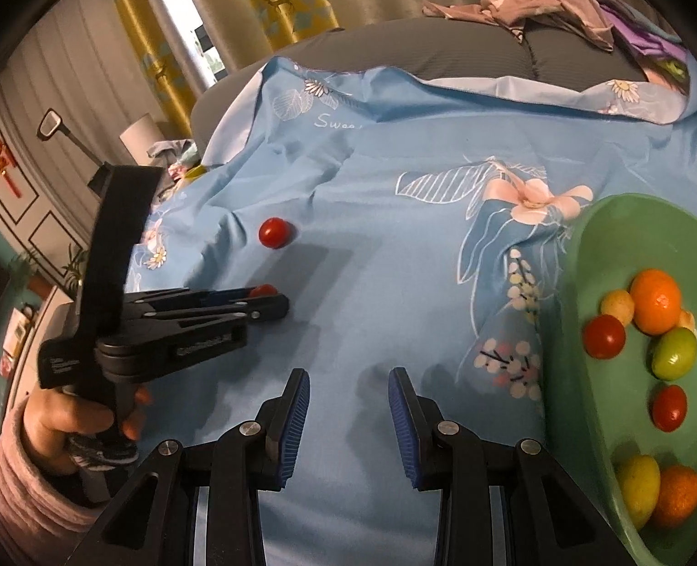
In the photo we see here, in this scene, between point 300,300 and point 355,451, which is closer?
point 355,451

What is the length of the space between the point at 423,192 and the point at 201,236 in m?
0.25

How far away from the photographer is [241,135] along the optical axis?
0.52m

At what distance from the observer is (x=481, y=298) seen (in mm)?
169

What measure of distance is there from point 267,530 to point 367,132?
1.598 ft

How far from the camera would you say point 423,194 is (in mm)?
232

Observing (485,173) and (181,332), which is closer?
(181,332)

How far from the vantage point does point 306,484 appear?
0.416ft

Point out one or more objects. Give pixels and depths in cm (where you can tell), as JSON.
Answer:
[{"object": "small pale fruit", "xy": [618, 304]}, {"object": "red fruit", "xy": [264, 291], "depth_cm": 21.2}, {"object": "green fruit", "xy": [674, 352]}, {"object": "grey cushion", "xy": [444, 50]}, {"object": "yellow fruit", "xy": [640, 487]}]

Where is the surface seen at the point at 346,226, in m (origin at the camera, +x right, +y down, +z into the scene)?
(-0.002, -0.053, 0.258)

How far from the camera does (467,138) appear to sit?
0.32 metres

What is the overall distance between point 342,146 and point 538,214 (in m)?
0.29

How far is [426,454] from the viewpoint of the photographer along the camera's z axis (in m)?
0.07

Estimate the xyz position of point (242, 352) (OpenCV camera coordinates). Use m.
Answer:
(-0.084, 0.054, 0.206)

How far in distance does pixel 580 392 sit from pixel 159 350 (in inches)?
6.18

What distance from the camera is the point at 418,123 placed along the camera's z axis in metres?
0.39

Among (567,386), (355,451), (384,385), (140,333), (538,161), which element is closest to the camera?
(567,386)

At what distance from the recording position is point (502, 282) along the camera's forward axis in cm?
14.8
